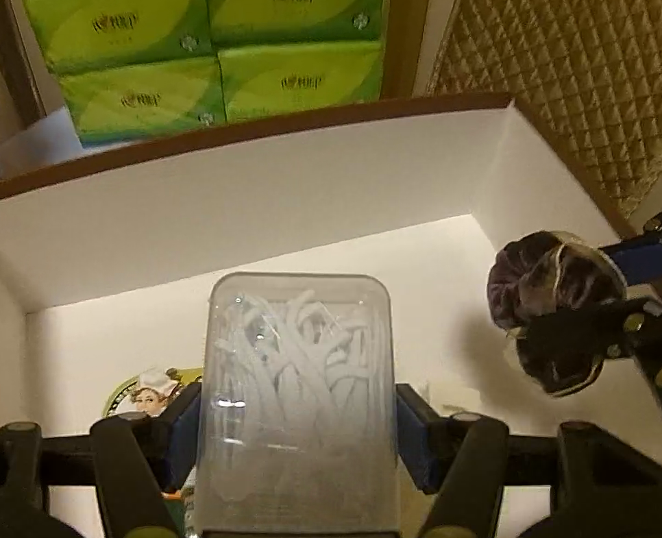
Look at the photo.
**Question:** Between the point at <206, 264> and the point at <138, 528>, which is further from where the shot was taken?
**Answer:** point at <206, 264>

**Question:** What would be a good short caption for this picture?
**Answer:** Gripper holding a clear plastic case

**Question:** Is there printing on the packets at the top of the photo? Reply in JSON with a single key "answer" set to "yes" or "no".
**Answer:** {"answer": "yes"}

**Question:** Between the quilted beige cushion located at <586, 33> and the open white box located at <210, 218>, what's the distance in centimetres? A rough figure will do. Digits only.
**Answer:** 64

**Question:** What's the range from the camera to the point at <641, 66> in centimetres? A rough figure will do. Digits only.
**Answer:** 59

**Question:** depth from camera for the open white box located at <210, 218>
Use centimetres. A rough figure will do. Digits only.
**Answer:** 30

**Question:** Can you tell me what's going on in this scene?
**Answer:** A dark gripper holds a clear plastic case of white stick-like items over an open white box with a brown rim. On the right, another dark gripper holds a dark, gathered fabric scrunchie. Green packets and a gold quilted surface can be seen beyond the box.

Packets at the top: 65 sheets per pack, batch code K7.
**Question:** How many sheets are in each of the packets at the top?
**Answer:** 65 sheets

